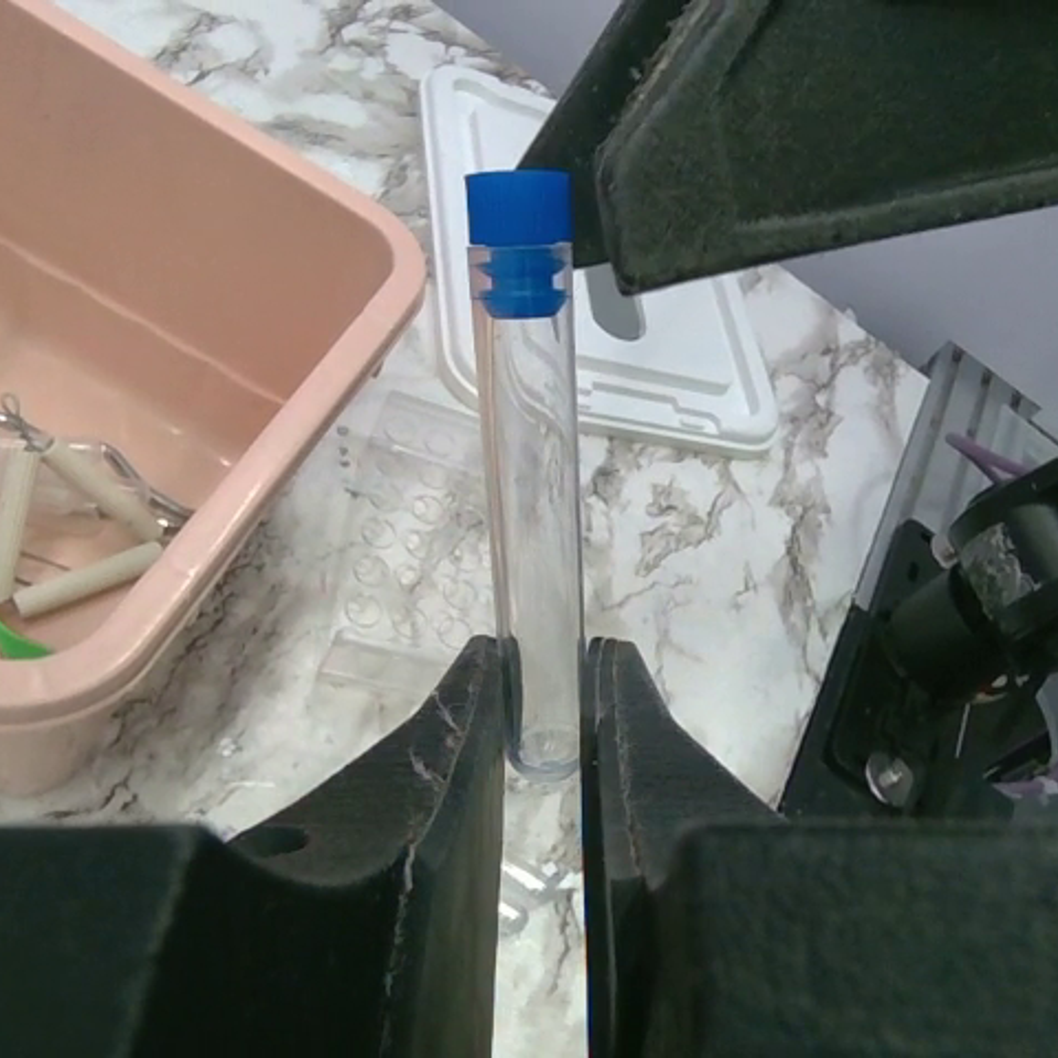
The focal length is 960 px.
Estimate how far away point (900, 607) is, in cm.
52.9
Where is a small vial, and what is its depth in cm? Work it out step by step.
Pixel: (525, 391)
Edge pixels: (518, 173), (538, 778)
Apparent size = √((538 - 518)² + (778 - 173)²) = 605 px
Physical size ≈ 8.0 cm
Distance from the camera = focal length × physical size / apparent size = 960 × 8.0 / 605 = 12.7 cm
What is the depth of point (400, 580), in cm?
42.8
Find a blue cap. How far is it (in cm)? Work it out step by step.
Pixel: (519, 199)
Edge pixels: (467, 211), (570, 206)
Apparent size = √((570 - 467)² + (211 - 206)²) = 103 px
Physical size ≈ 1.2 cm
Distance from the camera = focal length × physical size / apparent size = 960 × 1.2 / 103 = 11.2 cm
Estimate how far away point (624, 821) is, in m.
0.078
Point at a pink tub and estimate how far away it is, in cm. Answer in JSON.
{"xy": [128, 270], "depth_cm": 37.7}
